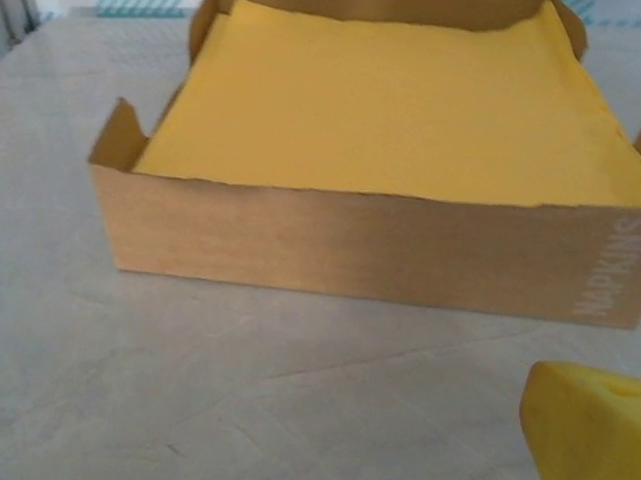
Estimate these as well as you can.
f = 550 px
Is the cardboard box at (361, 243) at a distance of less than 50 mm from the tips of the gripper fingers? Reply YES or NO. NO
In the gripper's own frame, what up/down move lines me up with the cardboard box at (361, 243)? down 30 mm
